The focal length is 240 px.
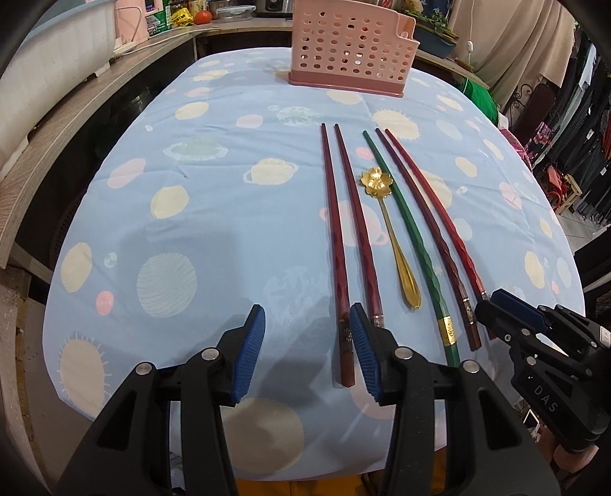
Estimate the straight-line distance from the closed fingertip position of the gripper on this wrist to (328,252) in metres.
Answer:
0.044

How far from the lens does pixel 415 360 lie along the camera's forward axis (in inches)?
2.78

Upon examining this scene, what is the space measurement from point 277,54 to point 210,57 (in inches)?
6.18

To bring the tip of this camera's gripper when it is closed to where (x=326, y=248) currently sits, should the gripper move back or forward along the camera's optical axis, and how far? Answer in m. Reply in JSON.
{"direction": "forward", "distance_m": 0.028}

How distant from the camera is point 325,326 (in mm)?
134

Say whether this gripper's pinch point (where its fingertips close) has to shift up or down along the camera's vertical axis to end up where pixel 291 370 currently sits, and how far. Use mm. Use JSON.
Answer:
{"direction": "down", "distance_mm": 35}

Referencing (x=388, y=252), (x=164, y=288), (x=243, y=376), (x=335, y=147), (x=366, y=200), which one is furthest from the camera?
(x=335, y=147)

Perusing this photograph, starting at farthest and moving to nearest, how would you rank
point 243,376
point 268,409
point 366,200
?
point 366,200
point 268,409
point 243,376

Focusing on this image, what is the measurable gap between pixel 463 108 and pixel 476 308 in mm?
441

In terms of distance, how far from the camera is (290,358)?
4.84 inches

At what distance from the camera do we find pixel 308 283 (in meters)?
0.146

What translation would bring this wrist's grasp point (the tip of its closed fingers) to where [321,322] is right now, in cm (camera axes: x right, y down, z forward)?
(0.9, 1.0, 0.4)

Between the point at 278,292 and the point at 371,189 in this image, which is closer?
the point at 278,292

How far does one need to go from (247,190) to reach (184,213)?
53 mm

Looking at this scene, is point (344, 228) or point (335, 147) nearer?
point (344, 228)

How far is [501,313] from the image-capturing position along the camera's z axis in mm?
113

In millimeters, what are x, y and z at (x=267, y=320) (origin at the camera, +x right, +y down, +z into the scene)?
(-23, 43, 132)

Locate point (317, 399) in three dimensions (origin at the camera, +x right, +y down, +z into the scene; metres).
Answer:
(0.006, 0.086, 0.112)

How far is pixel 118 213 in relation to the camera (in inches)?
6.19

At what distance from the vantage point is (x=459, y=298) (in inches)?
5.72

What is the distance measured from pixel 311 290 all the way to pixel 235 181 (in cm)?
10.8

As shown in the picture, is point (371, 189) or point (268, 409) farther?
point (371, 189)

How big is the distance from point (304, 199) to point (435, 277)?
11.5cm

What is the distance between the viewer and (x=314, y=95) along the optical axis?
26.8 centimetres

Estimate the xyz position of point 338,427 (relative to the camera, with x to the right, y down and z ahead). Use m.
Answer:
(0.018, 0.103, 0.104)

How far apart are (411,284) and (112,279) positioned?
0.712ft

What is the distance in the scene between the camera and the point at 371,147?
217 mm
